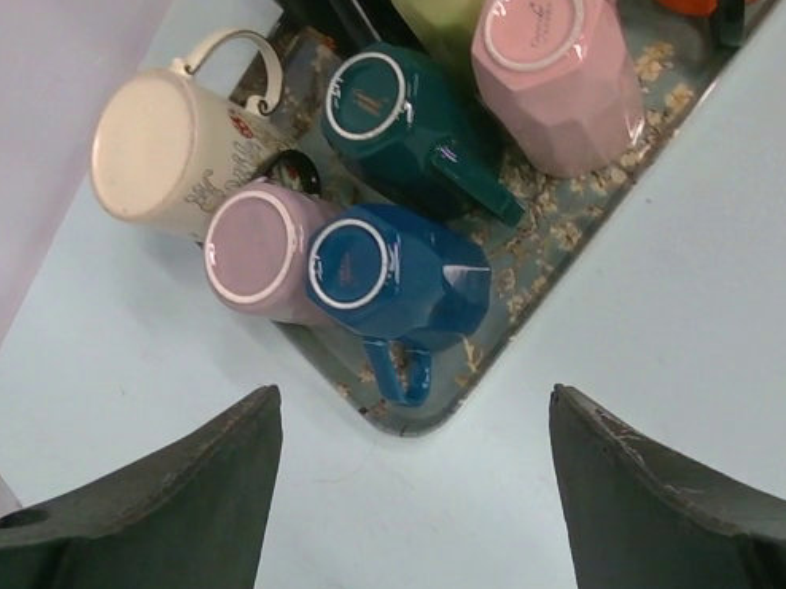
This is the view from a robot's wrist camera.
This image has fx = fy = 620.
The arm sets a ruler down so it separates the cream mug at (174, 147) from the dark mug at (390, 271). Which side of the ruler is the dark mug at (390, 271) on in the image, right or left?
right

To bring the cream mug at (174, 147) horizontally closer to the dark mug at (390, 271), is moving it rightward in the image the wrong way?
no

